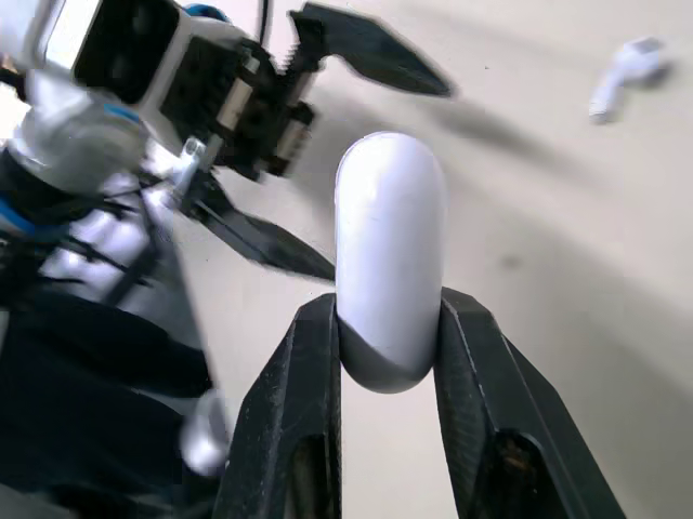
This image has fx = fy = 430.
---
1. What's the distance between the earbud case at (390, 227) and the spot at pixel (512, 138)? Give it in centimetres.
13.7 cm
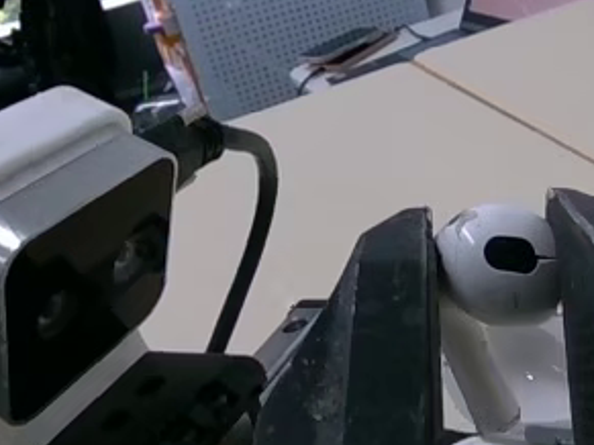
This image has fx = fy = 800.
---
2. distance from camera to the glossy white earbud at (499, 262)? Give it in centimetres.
9.3 cm
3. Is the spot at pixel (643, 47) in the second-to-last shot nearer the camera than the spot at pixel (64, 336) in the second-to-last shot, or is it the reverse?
the spot at pixel (643, 47) in the second-to-last shot
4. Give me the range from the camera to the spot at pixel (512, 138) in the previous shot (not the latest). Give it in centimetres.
18.5 cm
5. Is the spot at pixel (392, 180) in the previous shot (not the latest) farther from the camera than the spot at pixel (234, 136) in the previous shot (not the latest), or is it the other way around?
the spot at pixel (234, 136) in the previous shot (not the latest)
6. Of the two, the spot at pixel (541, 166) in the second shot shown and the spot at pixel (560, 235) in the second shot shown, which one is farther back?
the spot at pixel (541, 166) in the second shot shown
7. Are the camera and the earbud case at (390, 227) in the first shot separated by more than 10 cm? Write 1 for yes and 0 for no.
0
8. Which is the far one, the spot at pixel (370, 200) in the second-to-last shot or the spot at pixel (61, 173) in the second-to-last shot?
the spot at pixel (61, 173) in the second-to-last shot
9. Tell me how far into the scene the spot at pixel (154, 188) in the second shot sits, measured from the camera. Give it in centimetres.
15.5 cm
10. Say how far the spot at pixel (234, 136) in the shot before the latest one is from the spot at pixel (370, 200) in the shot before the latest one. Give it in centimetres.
12.5 cm
